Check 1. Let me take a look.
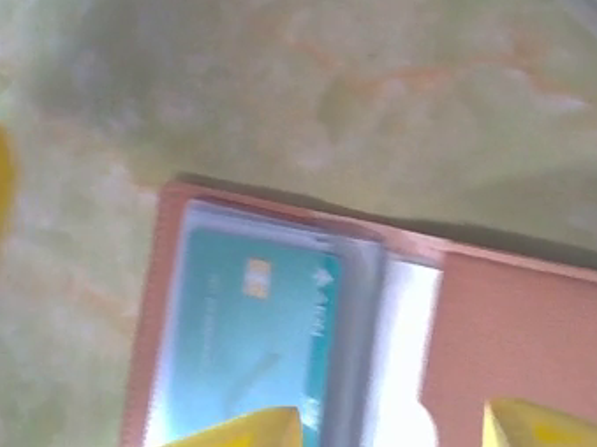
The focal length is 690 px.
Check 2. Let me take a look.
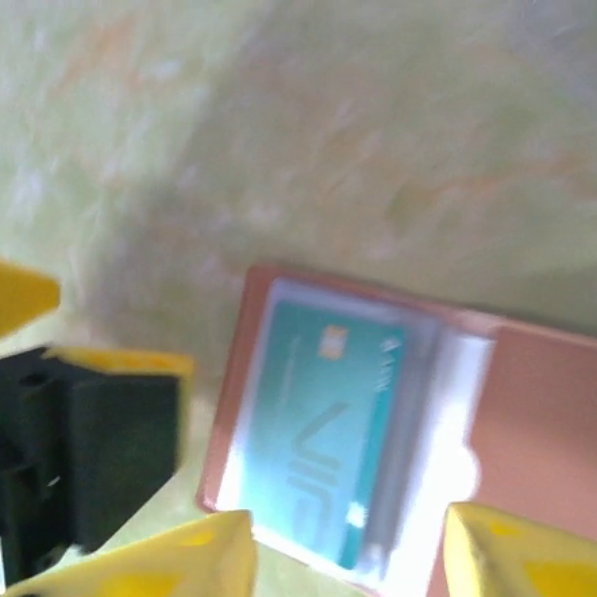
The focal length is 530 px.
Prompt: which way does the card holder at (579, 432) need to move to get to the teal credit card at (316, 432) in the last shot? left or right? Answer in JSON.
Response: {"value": "left"}

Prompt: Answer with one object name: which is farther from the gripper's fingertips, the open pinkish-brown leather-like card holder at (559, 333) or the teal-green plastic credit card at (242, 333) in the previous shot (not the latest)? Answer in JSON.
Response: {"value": "teal-green plastic credit card"}

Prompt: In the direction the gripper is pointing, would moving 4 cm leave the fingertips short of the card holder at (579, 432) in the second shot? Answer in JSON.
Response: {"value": true}

